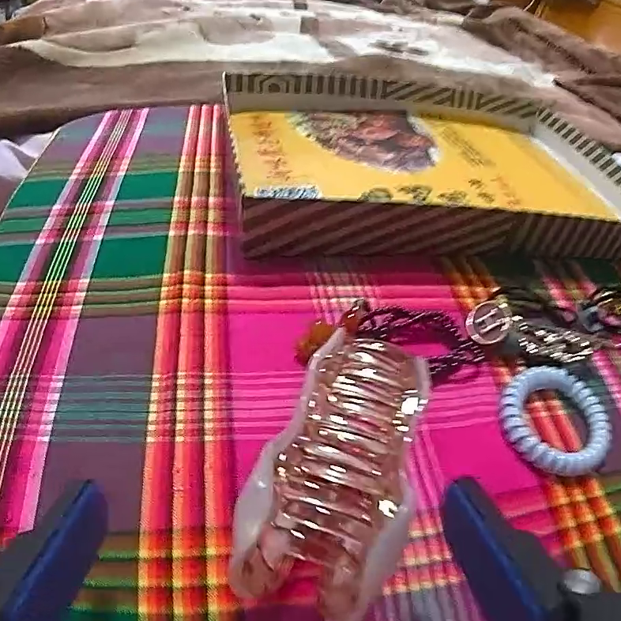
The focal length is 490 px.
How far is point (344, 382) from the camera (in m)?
0.131
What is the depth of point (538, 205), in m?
0.307
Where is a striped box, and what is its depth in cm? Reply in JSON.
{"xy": [279, 225], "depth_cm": 22.7}
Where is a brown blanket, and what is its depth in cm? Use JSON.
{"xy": [85, 50], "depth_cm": 59.1}
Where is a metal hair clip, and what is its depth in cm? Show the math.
Pixel: (327, 496)
Opposite edges: (264, 447), (411, 512)
Apparent span = √((411 - 264)² + (512 - 447)²) = 161 px
Physical span ≈ 3.8 cm
Depth = focal length × physical span / apparent span = 490 × 3.8 / 161 = 11.6 cm
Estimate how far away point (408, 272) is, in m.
0.241
